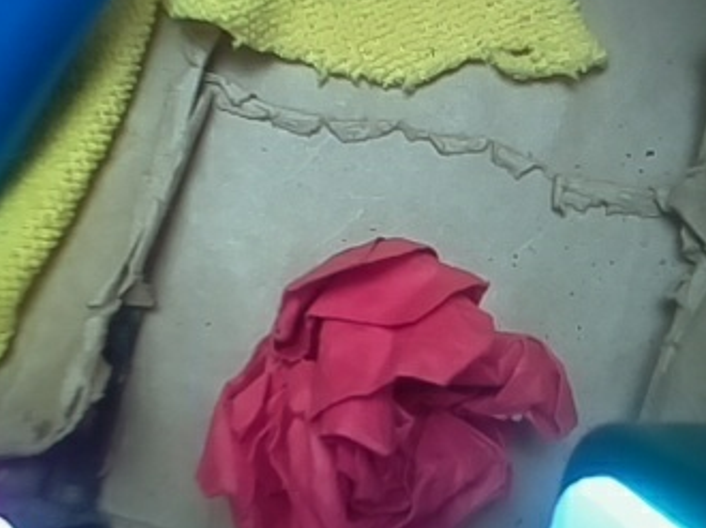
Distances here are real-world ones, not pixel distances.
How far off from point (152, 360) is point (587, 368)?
90mm

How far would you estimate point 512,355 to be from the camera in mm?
120

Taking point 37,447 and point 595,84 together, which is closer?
point 37,447

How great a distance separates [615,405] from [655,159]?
0.05 m

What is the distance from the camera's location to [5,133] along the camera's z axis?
0.13m

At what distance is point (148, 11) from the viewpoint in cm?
15.0

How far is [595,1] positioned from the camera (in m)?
0.15

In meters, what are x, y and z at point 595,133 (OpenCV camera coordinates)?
(0.050, -0.027, 0.152)

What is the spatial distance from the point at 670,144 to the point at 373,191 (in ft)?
0.20

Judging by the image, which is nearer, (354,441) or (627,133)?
(354,441)

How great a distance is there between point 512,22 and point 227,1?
0.06 m

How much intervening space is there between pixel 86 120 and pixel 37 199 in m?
0.02

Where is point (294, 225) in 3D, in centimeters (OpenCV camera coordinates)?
(-1.2, -0.8, 15.3)

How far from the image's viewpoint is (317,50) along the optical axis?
15.4cm

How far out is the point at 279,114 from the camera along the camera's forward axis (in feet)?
0.51

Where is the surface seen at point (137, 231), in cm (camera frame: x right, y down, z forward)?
(-4.4, -0.7, 14.1)

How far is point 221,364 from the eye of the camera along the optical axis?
150mm

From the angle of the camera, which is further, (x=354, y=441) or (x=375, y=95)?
(x=375, y=95)

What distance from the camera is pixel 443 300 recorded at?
11.7 centimetres

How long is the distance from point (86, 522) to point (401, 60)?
0.12 m

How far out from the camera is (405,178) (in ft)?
0.50
